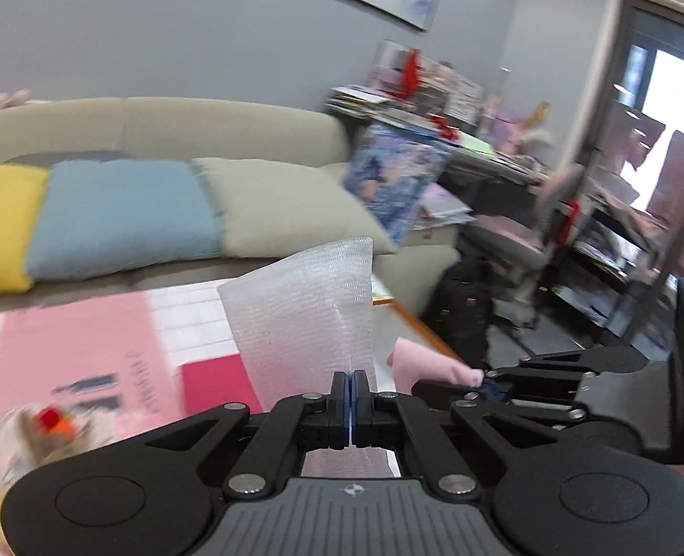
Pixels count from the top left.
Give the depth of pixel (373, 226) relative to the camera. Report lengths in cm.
That's 88.2 centimetres.

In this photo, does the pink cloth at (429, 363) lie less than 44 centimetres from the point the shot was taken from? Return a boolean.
True

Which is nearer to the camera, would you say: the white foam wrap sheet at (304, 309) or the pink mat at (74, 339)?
The white foam wrap sheet is closest.

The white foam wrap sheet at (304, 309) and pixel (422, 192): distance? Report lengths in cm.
It's about 91.6 centimetres.

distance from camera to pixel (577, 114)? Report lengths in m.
Estimated at 1.625 metres.

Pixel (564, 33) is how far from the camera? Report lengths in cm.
153.6 centimetres, roughly.

